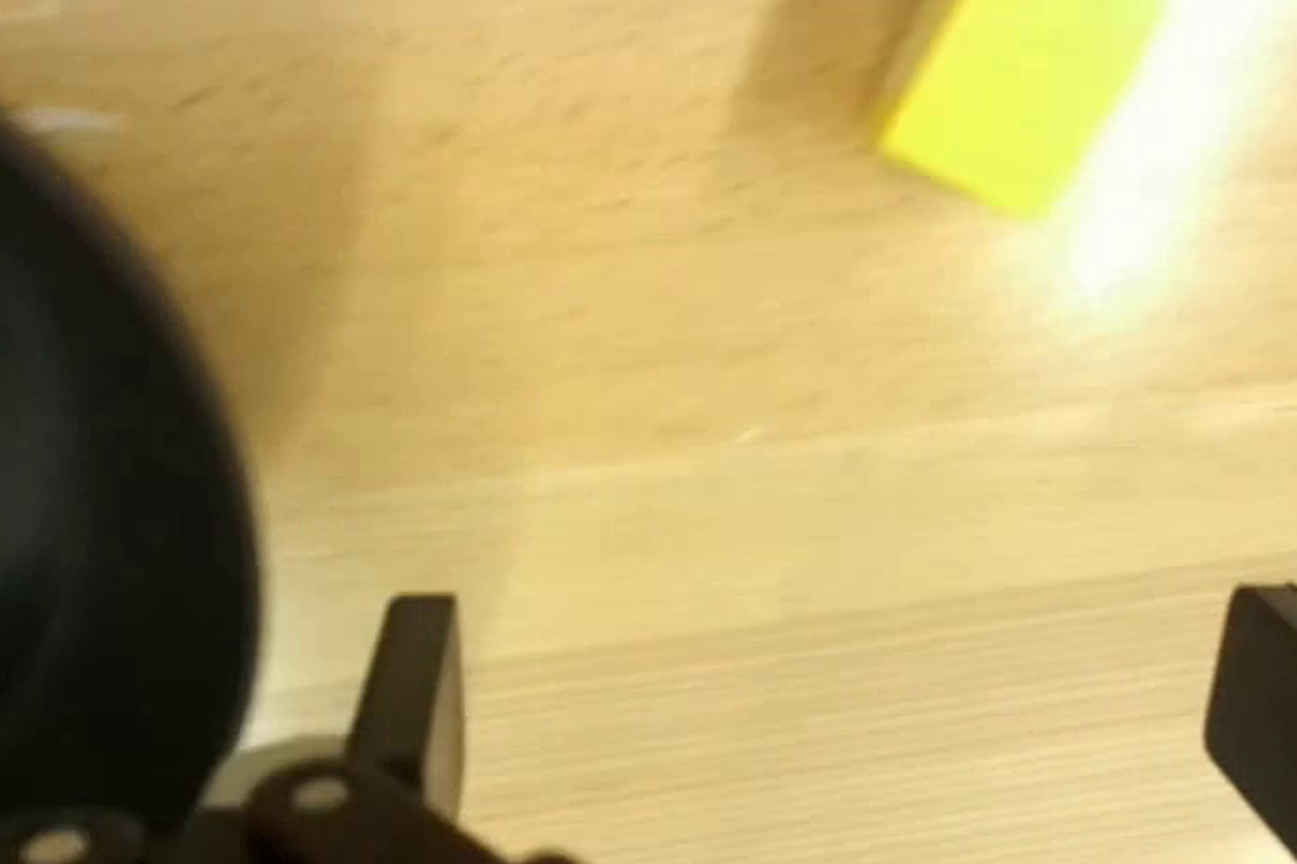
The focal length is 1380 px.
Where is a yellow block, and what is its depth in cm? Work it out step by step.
Position in the image: (1009, 77)
Edge pixels: (923, 15), (1106, 114)
Size in the image = √((1106 − 923)² + (114 − 15)²) = 208 px
True size ≈ 3.6 cm
Depth = focal length × true size ÷ size in the image = 1380 × 3.6 ÷ 208 = 23.9 cm
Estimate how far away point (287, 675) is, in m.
0.304
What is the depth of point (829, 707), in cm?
32.5
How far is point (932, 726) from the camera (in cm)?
33.1
